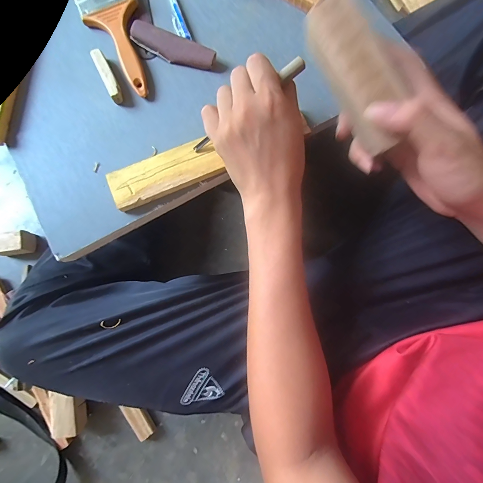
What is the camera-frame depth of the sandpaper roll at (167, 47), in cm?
31.7
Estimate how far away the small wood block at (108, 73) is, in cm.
31.0
